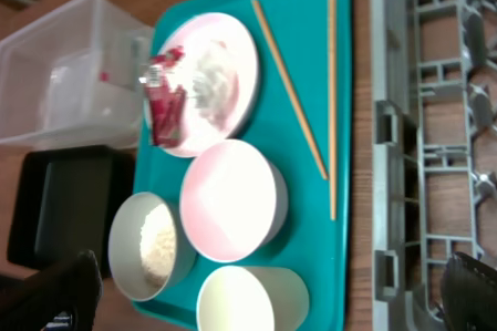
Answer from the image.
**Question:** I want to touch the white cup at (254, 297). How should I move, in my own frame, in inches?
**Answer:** Your fingertips get to the white cup at (254, 297) if you move the hand 0.5 inches to the left, 6.4 inches down and 5.4 inches forward.

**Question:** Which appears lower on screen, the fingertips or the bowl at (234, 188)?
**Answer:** In the image, the fingertips appear lower than the bowl at (234, 188).

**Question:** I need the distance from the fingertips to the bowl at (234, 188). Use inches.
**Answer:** The gap from the gripper tips to the bowl at (234, 188) is around 12.0 inches.

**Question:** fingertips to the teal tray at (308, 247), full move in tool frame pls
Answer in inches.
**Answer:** In the end effector's own frame, reaching the teal tray at (308, 247) takes a move of 1.4 inches to the right, 6.7 inches down and 8.0 inches forward.

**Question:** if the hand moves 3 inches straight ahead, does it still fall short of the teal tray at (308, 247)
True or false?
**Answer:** True.

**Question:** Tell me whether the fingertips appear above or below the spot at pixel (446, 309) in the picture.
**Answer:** The fingertips appear above the spot at pixel (446, 309) in the picture.

